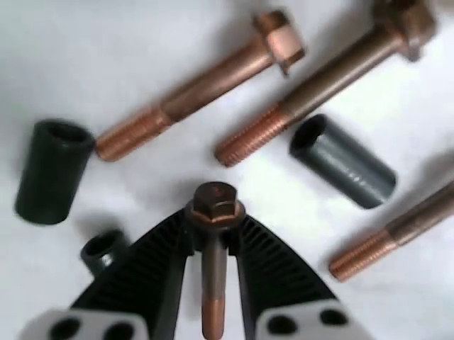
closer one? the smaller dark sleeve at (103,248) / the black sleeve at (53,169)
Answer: the black sleeve
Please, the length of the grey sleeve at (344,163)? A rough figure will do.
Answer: 4 centimeters
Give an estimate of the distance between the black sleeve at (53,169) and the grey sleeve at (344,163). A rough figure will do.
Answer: 10 centimeters
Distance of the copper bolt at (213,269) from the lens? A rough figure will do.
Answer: 12 centimeters
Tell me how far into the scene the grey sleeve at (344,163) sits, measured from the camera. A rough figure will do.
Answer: 11 centimeters
